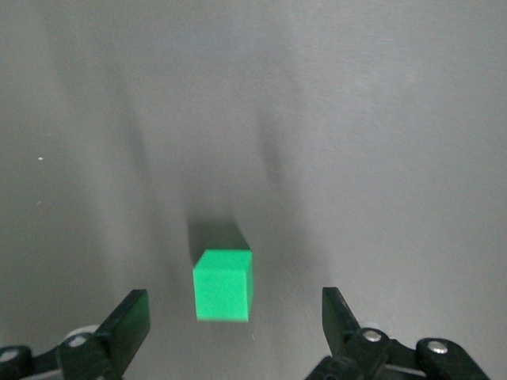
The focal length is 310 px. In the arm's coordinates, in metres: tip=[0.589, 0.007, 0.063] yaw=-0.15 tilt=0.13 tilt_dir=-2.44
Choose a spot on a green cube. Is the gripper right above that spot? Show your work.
Green cube: at (223, 272)
Spot straight below the gripper: (244, 278)
Offset right in the picture ≈ -0.014 m
Offset up in the picture ≈ 0.005 m
Picture right, in the arm's axes = (cos(yaw), sin(yaw)) = (cos(-0.15), sin(-0.15)) = (0.989, -0.149)
Picture up, in the arm's axes = (-sin(yaw), cos(yaw)) = (0.149, 0.989)
Move = offset right * picture right + offset up * picture up = -0.014 * (0.989, -0.149) + 0.005 * (0.149, 0.989) = (-0.013, 0.007) m
New position = tip + move = (0.589, 0.007) + (-0.013, 0.007) = (0.576, 0.014) m
Length of the move = sqrt((-0.013)^2 + 0.007^2) = 0.015 m
Lined up (within 0.02 m)? 0.015 < 0.02, so yes
